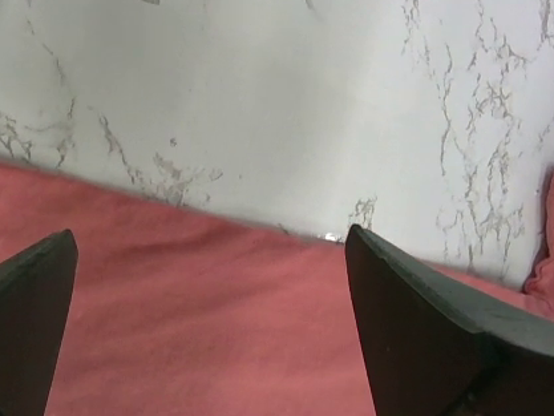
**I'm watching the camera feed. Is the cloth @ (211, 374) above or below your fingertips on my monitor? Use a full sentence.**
In the camera image, the cloth @ (211, 374) is below the fingertips.

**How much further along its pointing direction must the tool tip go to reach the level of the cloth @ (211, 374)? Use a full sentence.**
Counting only the direction the gripper points, the cloth @ (211, 374) is ahead of the jaw tips by 0.3 inches.

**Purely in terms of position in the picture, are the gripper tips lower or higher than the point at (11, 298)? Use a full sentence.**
In the picture, the gripper tips appear higher than the point at (11, 298).

